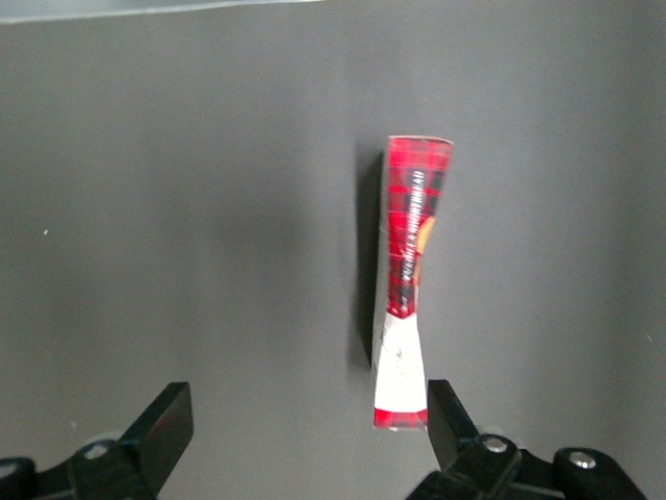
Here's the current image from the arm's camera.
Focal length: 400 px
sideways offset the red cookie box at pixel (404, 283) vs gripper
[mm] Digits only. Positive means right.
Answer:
+60
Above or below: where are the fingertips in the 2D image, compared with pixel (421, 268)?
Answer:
below
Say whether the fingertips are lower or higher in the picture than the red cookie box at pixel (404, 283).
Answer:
lower
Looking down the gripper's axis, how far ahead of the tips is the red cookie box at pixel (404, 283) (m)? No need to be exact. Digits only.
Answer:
0.12
